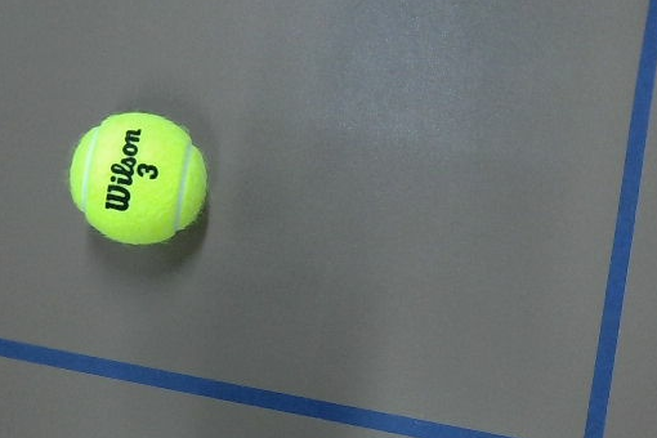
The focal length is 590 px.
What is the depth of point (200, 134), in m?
0.35
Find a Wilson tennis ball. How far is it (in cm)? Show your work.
Pixel: (138, 169)
Endpoints: (101, 124), (175, 231)
Size in pixels = sqrt((175 - 101)^2 + (231 - 124)^2) = 130 px
Actual size: about 6.4 cm
Distance = focal length * actual size / size in pixels = 590 * 6.4 / 130 = 29.0 cm
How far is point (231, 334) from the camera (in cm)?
34.1
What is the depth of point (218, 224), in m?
0.35
